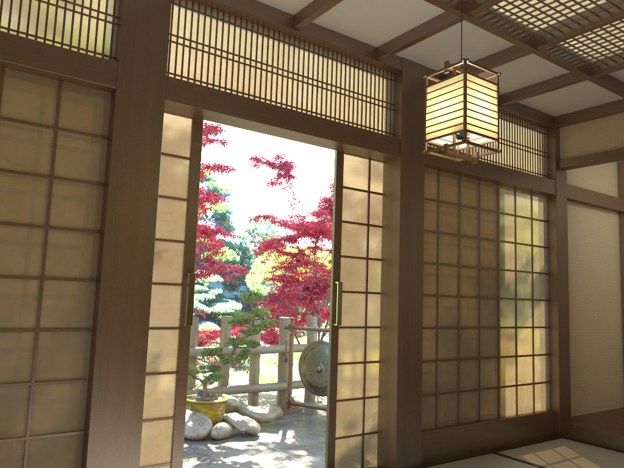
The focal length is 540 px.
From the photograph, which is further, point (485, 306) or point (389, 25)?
point (485, 306)

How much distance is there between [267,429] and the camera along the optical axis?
17.0 ft

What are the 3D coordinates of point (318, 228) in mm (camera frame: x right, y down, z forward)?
(90, -82, 7616)

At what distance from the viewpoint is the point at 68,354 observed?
2.67 meters

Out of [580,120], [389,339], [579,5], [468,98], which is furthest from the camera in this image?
[580,120]

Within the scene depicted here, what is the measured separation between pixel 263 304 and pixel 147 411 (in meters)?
4.69

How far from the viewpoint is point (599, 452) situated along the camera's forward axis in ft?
14.5

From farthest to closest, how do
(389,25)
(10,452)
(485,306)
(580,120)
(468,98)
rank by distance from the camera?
(580,120), (485,306), (389,25), (10,452), (468,98)

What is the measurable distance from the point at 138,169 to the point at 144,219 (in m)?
0.27

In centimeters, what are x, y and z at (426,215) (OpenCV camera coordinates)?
(89, -15, 422)

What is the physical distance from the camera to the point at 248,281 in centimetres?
1011

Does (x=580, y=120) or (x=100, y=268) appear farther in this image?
(x=580, y=120)

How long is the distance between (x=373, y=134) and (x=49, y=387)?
2556 mm

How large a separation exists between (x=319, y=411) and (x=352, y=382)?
2.51m

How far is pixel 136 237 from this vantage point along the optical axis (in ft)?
9.23

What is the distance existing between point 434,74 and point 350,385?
2.31 meters

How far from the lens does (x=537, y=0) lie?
317 centimetres

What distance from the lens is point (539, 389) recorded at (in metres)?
4.91

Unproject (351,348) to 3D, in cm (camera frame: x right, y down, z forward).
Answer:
(28, 82, 384)

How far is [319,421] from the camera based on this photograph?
5.62 meters

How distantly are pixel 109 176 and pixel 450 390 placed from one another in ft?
9.83

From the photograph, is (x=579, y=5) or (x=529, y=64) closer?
(x=579, y=5)

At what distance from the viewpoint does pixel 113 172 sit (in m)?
2.77
